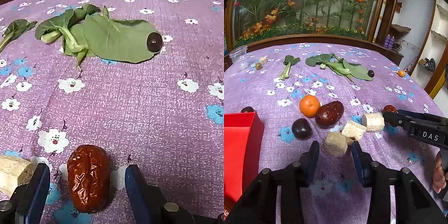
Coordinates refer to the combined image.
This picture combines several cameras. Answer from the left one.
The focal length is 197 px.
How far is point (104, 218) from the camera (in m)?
0.12
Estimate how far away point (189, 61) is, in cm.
19.2
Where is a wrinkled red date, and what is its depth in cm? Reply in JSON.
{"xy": [89, 177], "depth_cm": 11.3}
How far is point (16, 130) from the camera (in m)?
0.18
